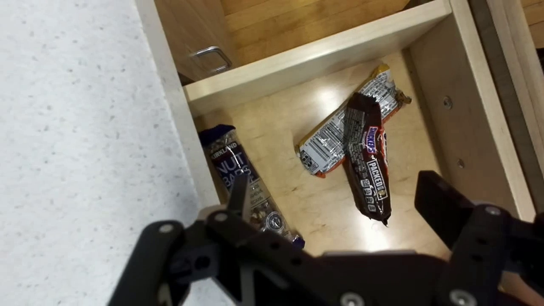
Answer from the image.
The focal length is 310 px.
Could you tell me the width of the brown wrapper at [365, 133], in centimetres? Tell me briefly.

The brown wrapper at [365, 133] has a width of 3.7 cm.

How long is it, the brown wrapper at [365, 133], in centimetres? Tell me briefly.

The length of the brown wrapper at [365, 133] is about 11.6 cm.

